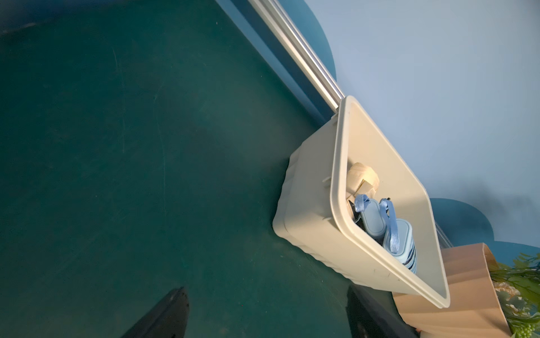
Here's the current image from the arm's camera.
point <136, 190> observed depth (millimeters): 203
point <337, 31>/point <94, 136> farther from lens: point <337, 31>
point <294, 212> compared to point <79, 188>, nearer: point <79, 188>
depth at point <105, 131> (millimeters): 201
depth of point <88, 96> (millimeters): 201
